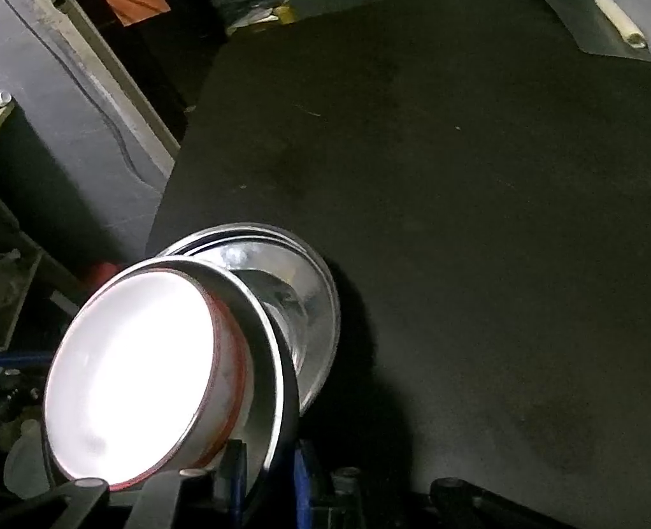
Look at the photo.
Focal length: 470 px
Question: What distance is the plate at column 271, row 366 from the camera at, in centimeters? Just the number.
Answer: 15.0

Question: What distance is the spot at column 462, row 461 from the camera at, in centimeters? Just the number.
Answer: 21.3

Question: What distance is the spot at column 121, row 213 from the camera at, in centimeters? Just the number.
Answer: 118.6

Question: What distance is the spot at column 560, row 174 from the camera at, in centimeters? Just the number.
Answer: 30.0

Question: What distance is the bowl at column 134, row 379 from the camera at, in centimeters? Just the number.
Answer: 14.7

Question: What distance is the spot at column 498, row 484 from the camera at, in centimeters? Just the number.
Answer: 20.1

